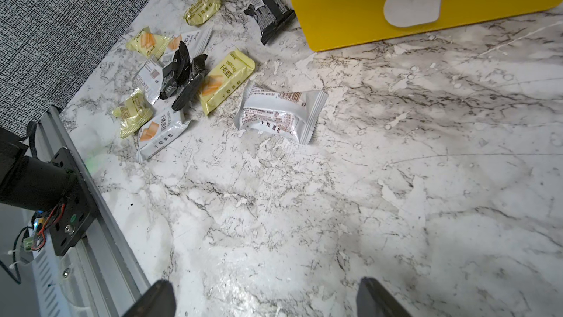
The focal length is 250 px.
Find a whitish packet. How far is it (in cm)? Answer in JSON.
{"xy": [275, 112], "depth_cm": 23.8}
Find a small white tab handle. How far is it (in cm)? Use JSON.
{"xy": [412, 3], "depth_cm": 18.9}
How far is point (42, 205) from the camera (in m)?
0.346
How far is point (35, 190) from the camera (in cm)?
33.0
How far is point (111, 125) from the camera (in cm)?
42.1
